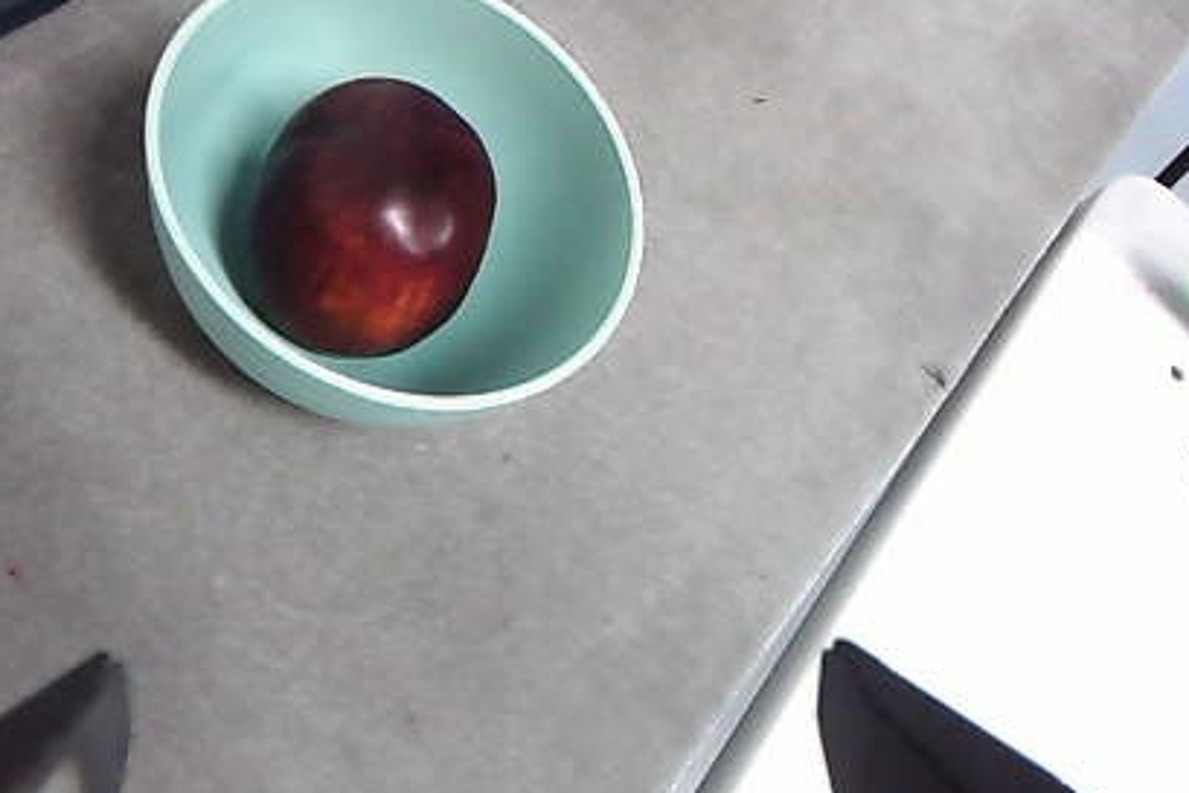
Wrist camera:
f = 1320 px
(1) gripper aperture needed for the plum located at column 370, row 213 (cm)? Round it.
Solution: Close to 5 cm.
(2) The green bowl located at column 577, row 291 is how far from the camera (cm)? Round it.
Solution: Depth: 34 cm.
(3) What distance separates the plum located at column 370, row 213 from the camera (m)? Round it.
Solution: Maybe 0.30 m.
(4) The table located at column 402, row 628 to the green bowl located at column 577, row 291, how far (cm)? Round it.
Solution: My estimate is 10 cm.
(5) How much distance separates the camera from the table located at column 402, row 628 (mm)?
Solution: Approximately 318 mm.
